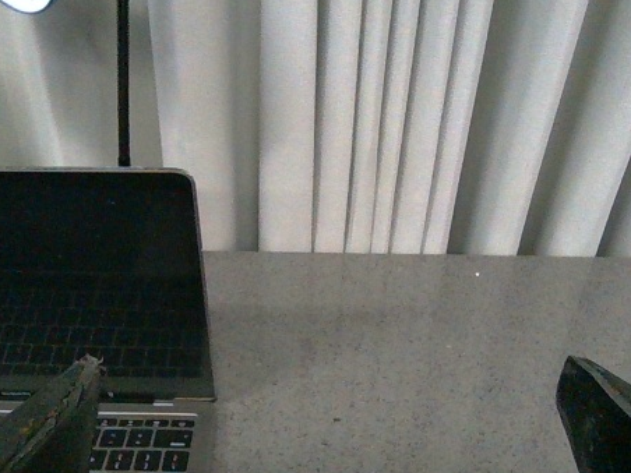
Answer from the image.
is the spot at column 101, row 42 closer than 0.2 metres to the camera nope
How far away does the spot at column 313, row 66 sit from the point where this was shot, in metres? around 0.512 metres
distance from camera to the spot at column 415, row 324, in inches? around 20.8 inches
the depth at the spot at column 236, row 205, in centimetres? around 62.1 centimetres
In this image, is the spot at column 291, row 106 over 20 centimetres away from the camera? yep
